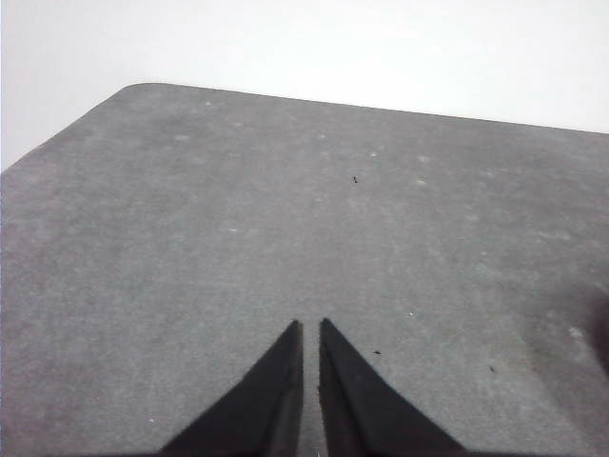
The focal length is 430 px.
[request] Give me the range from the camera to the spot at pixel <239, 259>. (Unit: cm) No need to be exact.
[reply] 34 centimetres.
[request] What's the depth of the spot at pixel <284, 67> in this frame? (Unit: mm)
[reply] 678 millimetres.
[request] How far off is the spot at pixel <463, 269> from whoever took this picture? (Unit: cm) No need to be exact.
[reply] 36 centimetres.
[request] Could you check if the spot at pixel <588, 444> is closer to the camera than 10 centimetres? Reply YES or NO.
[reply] NO.
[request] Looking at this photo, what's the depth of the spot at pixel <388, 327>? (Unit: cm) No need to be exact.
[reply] 29 centimetres.
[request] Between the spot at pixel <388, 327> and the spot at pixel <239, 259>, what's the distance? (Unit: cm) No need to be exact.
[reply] 12 centimetres.
